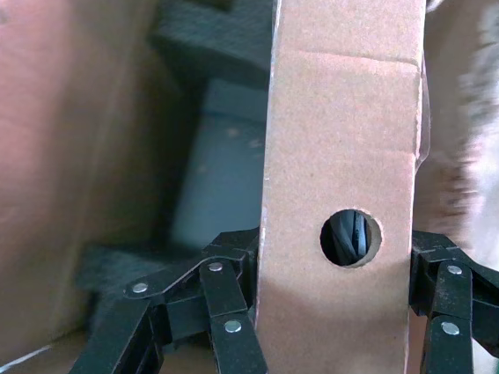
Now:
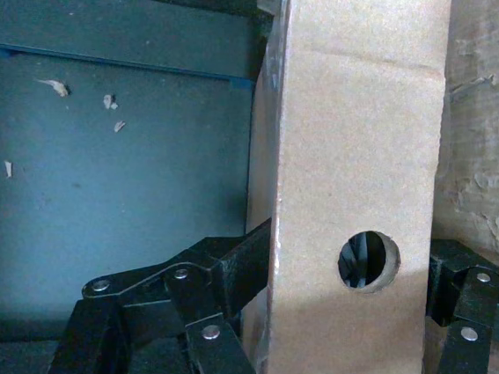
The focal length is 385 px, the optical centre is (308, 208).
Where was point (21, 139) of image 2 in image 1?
[199, 154]
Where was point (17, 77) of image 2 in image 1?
[204, 123]
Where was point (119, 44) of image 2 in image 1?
[254, 114]
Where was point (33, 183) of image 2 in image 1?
[199, 176]
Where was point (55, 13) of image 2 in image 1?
[229, 97]
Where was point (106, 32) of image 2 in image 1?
[250, 107]
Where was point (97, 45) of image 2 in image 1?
[244, 113]
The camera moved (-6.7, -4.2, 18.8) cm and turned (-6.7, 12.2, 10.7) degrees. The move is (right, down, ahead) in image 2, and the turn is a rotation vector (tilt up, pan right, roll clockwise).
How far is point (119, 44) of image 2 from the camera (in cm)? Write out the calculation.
In image 1: (254, 114)
Lens distortion: small
With the camera's turn undone = (254, 114) rotated by (6.7, -12.2, -10.7) degrees = (140, 78)
Shift in y = 78 − 44 = 34 px
Pixels from centre = 78 − 208 = -130 px
Depth = (focal length × move down − pixels from centre × move ahead) / shift = (385 × (-4.2) − (-130) × 18.8) / 34 = (-1617 − (-2444)) / 34 = 827 / 34 = 24.3 cm
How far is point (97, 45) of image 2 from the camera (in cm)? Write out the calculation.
In image 1: (244, 113)
Lens distortion: small
With the camera's turn undone = (244, 113) rotated by (6.7, -12.2, -10.7) degrees = (128, 79)
Shift in y = 79 − 45 = 34 px
Pixels from centre = 79 − 208 = -129 px
Depth = (focal length × move down − pixels from centre × move ahead) / shift = (385 × (-4.2) − (-129) × 18.8) / 34 = (-1617 − (-2425.2)) / 34 = 808.2 / 34 = 23.8 cm
